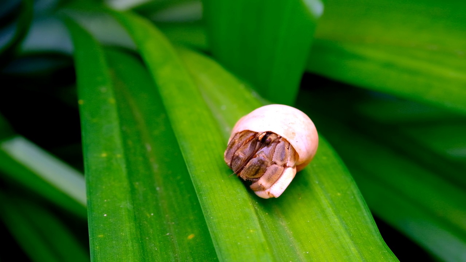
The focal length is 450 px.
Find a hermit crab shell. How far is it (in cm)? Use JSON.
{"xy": [284, 128], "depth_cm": 12.9}
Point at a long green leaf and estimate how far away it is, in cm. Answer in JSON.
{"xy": [234, 195], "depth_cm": 12.0}
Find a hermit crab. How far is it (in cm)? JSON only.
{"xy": [271, 147], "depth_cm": 13.2}
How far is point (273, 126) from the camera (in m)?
0.128
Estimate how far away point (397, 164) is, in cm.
17.6
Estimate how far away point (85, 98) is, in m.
0.152
